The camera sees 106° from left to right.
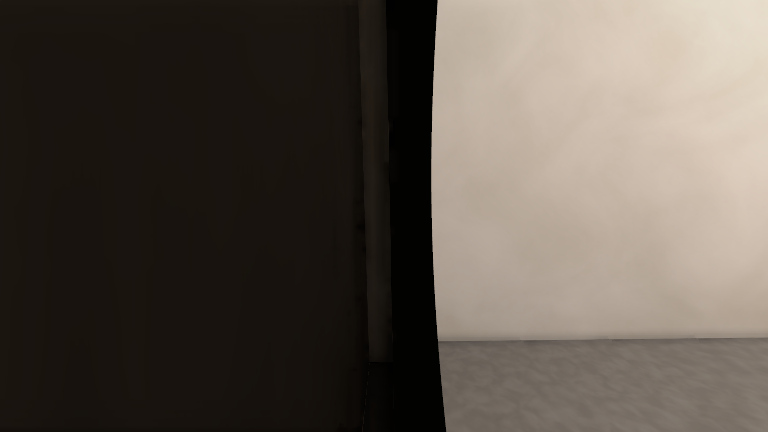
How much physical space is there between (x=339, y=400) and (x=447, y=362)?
65.0 centimetres

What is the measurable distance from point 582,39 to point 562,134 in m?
0.301

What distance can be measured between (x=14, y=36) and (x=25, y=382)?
72mm

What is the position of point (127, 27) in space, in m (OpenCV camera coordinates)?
(-0.077, -0.056, 0.087)

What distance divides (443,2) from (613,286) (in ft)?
3.737

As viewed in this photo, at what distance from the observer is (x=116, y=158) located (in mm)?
83

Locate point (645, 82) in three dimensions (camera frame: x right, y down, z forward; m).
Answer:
(0.858, -0.438, 0.960)

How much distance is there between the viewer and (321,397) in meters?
0.316

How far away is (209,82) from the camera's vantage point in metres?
0.127

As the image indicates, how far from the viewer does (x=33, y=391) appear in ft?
0.206

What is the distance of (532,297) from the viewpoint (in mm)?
1063

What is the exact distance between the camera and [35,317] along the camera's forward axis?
6.3 cm

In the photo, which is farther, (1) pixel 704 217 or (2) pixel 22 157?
(1) pixel 704 217

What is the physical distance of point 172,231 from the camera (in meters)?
0.104

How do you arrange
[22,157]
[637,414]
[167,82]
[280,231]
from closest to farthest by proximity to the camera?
[22,157] < [167,82] < [280,231] < [637,414]

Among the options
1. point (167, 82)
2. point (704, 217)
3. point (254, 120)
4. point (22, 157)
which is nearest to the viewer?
point (22, 157)

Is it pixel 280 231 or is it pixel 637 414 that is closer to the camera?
pixel 280 231

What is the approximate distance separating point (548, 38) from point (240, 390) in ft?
3.943

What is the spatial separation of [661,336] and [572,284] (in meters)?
0.393

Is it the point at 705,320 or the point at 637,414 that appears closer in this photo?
the point at 637,414

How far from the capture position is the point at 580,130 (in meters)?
0.983

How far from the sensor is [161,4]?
3.97 inches

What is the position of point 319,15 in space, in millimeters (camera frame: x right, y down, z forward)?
(-75, -234, 342)
